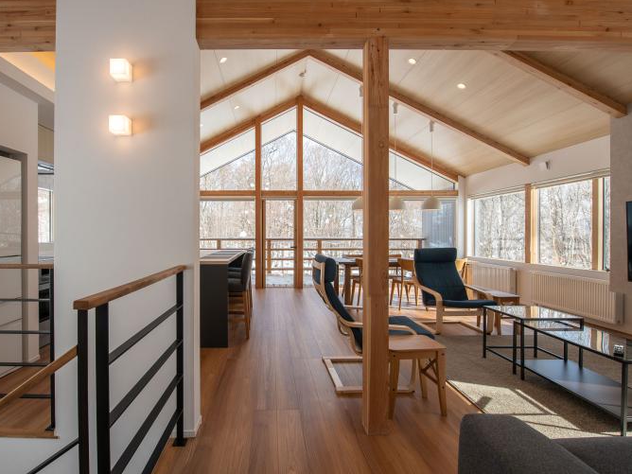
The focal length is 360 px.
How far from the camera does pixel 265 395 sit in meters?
2.64

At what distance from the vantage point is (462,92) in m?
5.23

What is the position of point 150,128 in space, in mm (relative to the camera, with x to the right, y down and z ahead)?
(-1041, -685, 2185)

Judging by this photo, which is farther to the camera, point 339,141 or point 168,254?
point 339,141

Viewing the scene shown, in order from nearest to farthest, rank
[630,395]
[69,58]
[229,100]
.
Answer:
[69,58] < [630,395] < [229,100]

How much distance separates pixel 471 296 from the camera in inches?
257

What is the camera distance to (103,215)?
85.7 inches

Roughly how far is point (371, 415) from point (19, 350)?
3420 millimetres

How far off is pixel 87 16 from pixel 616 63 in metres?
4.72

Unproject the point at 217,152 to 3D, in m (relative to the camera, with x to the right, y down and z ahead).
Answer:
(-2.06, -1.74, 7.29)

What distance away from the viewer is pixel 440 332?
14.8 feet

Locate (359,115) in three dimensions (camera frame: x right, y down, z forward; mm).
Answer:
(844, -2436, 7263)

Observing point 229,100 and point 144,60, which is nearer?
point 144,60

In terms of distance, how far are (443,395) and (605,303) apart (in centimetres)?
366

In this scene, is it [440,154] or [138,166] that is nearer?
[138,166]

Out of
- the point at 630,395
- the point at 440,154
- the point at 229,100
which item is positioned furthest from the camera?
the point at 440,154

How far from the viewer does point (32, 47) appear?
2294 mm

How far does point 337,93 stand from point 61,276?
5888 mm

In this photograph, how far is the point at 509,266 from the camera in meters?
6.56

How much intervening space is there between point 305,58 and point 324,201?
282 cm

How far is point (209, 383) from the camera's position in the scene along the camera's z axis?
2.83 meters

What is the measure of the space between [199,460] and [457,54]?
4833mm

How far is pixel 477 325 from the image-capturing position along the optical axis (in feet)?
15.7
